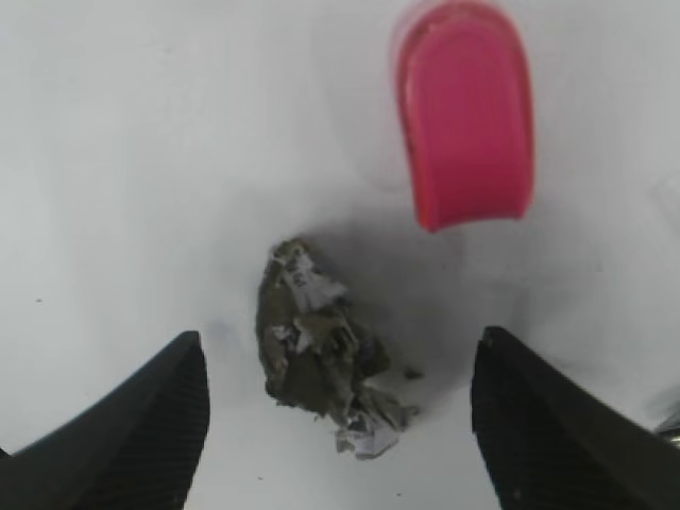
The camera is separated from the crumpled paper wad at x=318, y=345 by 10.9 centimetres.
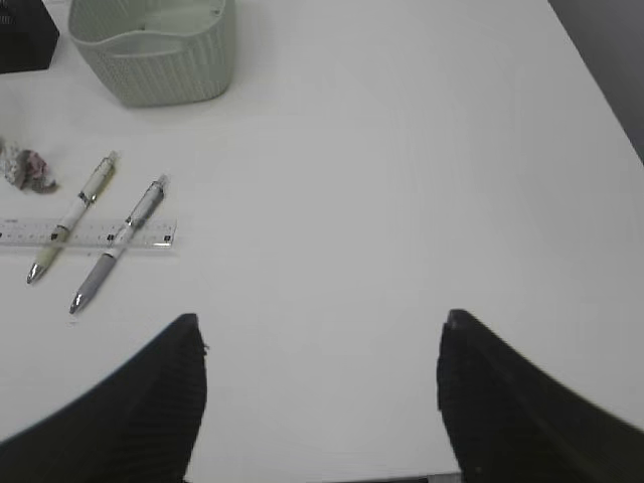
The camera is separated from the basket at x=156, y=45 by 46.8 centimetres.
